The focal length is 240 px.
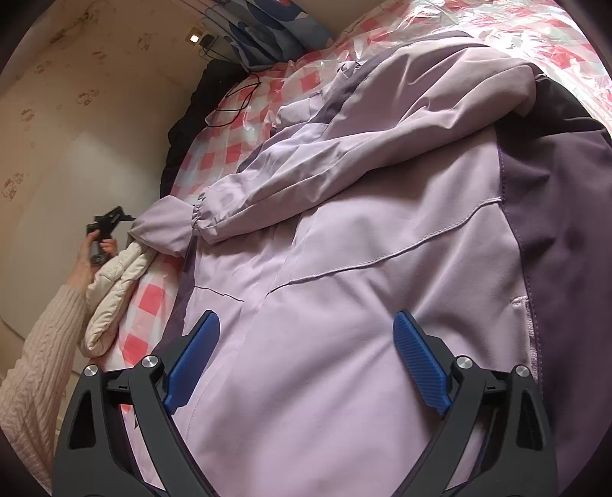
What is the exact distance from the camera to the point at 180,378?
0.068m

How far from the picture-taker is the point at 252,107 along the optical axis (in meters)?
0.618

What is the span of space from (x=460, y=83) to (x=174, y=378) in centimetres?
20.0

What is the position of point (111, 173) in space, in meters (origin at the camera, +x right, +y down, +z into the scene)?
(-0.751, -0.298, 0.644)

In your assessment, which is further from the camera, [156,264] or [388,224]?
[156,264]

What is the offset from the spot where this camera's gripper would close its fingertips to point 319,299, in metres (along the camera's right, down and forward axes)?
(0.008, -0.007, 0.009)

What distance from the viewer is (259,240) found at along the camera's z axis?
0.244 m

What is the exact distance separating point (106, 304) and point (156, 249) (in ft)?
0.555

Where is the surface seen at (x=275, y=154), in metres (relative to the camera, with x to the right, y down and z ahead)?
(-0.034, -0.111, 0.254)

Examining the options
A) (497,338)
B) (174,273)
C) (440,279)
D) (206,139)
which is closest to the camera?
(497,338)

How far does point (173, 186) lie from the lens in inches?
26.18

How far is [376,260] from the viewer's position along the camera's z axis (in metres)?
0.122

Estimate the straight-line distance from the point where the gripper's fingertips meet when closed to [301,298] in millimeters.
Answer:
19

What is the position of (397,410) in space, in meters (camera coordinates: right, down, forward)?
(0.042, 0.072, 0.082)

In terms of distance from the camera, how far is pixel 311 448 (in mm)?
87

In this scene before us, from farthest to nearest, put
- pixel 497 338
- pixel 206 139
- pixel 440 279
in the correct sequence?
pixel 206 139
pixel 440 279
pixel 497 338

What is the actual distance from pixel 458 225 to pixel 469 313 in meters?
0.041

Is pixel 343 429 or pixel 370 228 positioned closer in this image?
pixel 343 429

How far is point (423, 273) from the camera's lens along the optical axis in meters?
0.104

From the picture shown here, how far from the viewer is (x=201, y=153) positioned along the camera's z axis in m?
0.693

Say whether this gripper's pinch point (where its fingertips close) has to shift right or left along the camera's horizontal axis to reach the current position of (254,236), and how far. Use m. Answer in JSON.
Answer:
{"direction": "left", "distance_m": 0.056}

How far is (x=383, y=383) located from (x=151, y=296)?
0.489 m

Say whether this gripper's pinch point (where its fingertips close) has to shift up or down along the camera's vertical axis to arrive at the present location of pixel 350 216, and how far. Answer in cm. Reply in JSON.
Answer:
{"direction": "up", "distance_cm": 5.8}

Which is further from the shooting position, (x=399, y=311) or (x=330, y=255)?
(x=330, y=255)

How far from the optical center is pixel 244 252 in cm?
25.3

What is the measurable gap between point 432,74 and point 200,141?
77.5cm

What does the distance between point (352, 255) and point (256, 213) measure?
0.422ft
